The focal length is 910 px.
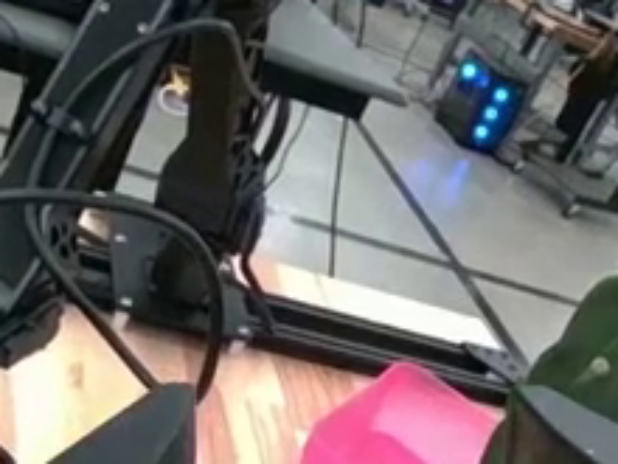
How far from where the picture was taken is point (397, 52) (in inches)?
227.85

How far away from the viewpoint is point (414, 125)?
17.726 ft

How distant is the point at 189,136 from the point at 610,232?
4864mm

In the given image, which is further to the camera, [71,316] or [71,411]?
[71,316]

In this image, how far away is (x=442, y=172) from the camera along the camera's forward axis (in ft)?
16.073

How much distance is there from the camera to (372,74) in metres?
1.394

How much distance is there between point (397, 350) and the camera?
926 millimetres

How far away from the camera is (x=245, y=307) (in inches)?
32.97

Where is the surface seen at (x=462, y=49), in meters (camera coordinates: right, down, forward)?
(0.929, -1.111, 5.677)

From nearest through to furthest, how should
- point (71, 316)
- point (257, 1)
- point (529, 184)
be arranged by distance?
point (257, 1)
point (71, 316)
point (529, 184)

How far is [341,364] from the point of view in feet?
2.827

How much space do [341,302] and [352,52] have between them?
2.012 ft

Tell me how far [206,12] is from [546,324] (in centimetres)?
337.2

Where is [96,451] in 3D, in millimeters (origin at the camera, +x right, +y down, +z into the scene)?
(-20, 20, 83)

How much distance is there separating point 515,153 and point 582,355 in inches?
213.95

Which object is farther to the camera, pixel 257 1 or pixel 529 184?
pixel 529 184

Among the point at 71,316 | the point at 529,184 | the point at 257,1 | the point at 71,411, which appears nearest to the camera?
the point at 257,1

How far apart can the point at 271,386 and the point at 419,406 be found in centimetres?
12.8

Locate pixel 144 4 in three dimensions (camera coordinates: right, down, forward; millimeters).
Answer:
(-84, -115, 463)

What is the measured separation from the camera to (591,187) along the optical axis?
5330 millimetres

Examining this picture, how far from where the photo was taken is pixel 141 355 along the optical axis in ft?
2.439
